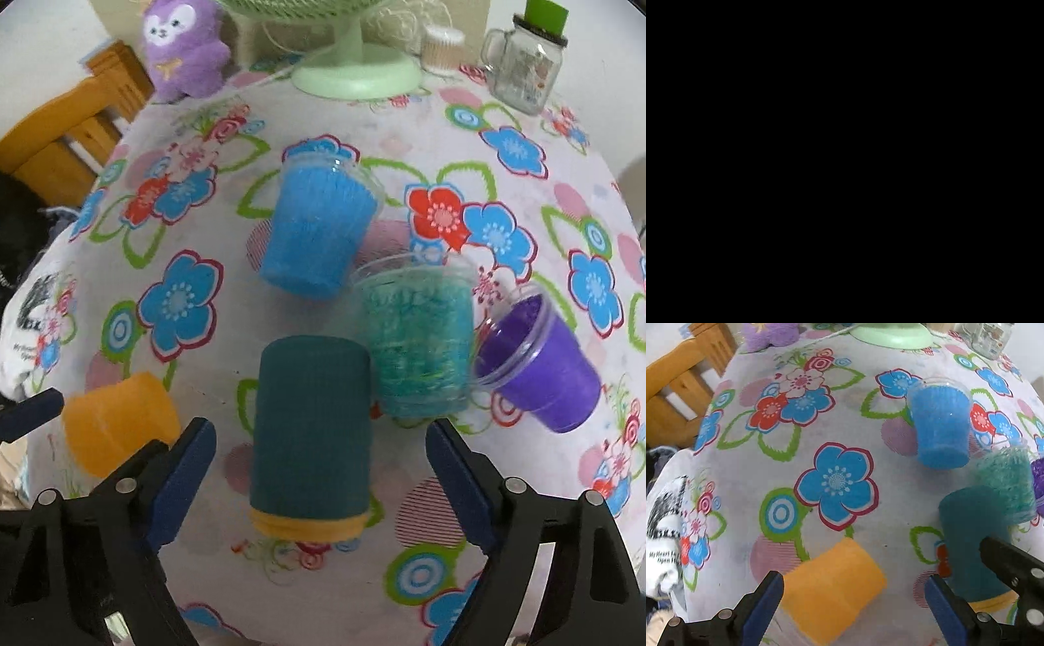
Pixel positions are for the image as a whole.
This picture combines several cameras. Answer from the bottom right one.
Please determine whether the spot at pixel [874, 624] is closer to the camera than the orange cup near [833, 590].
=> Nope
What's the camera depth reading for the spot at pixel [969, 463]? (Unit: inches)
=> 8.2
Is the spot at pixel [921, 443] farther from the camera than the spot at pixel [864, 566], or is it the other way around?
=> spot at pixel [921, 443]
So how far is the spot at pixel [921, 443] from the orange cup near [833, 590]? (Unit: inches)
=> 5.9
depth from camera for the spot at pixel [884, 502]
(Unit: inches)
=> 7.7
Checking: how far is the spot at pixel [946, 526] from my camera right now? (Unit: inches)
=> 6.2
